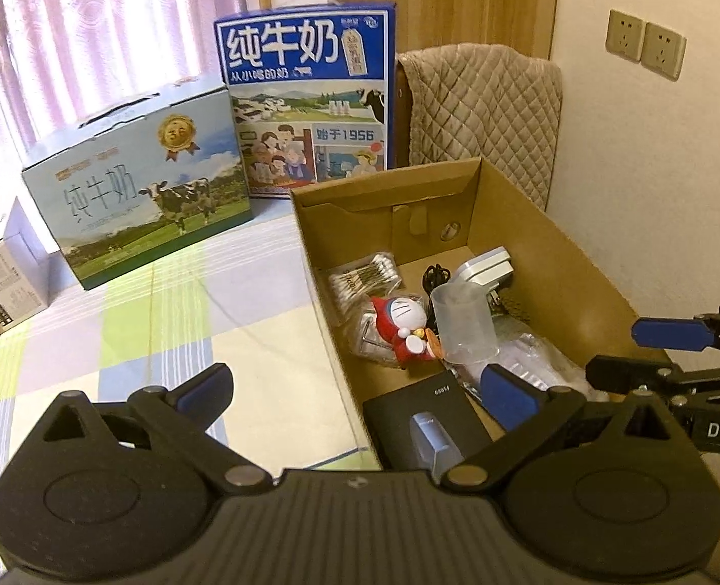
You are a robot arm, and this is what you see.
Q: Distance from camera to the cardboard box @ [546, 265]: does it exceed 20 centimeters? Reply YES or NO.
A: YES.
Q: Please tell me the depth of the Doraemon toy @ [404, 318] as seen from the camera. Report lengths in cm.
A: Approx. 31.7 centimeters.
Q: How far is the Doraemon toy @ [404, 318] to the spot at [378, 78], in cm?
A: Approx. 28.6 centimeters.
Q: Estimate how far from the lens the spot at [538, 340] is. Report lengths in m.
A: Approx. 0.303 meters.
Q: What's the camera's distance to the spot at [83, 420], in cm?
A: Approx. 6.6 centimeters.
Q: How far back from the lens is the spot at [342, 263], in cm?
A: Approx. 42.1 centimeters.
